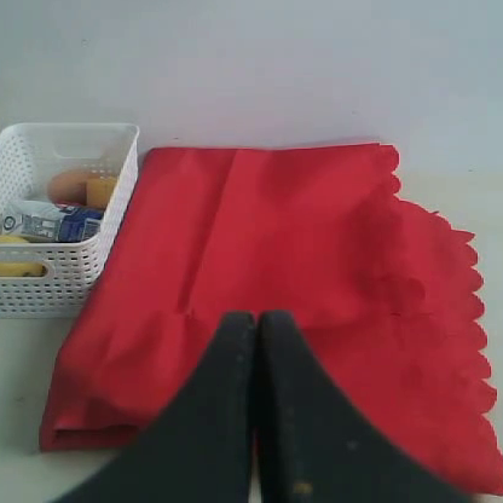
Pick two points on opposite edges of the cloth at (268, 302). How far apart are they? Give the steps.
Real span ≈ 32.5 cm
Edges: (97, 285), (475, 323)
Span in the image = √((475 - 97)² + (323 - 285)²) = 380 px
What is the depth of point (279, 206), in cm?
65.0
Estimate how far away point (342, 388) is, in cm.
43.2
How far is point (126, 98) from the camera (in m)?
0.697
